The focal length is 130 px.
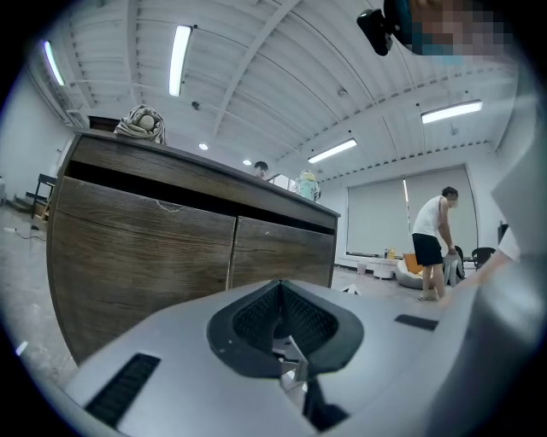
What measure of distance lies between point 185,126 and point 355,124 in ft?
11.67

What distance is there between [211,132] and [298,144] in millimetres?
2123

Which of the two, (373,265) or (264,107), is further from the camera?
(373,265)

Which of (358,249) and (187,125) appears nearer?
(187,125)

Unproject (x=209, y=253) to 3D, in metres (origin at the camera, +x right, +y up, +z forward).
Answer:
(-0.125, -0.068, 0.221)

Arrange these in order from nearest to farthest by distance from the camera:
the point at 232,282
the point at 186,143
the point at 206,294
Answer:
the point at 206,294 → the point at 232,282 → the point at 186,143

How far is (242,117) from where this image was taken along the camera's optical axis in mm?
2190

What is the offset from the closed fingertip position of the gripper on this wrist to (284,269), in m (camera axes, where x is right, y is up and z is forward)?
(0.012, -0.083, 0.212)

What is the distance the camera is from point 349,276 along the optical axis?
2.42 metres

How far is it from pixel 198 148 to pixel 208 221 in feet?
11.96

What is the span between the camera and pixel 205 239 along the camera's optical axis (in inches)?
8.61

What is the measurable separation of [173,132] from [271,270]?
385.4cm

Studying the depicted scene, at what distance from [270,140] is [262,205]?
3.13m

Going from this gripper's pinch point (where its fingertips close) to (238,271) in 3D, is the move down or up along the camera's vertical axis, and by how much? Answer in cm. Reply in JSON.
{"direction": "down", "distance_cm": 6.2}

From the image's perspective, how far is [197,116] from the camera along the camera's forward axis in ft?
6.82

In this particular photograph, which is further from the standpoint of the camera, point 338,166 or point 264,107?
point 338,166

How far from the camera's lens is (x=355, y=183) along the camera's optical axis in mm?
3572

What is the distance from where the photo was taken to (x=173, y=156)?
0.608 ft

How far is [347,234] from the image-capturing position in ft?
11.91

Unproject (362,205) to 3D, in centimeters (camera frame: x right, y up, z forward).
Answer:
(255.8, 34.9, 341.7)

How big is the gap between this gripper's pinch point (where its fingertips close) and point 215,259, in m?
0.17

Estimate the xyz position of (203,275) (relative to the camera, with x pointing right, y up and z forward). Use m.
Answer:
(-0.136, -0.109, 0.210)

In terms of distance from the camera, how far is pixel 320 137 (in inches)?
94.83

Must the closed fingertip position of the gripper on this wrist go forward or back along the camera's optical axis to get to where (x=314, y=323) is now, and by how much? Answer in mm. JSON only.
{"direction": "back", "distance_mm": 48}

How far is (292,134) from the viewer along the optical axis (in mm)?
2552

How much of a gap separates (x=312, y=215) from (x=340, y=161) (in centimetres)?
360.6

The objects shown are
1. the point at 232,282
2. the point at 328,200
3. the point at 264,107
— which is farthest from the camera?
the point at 328,200
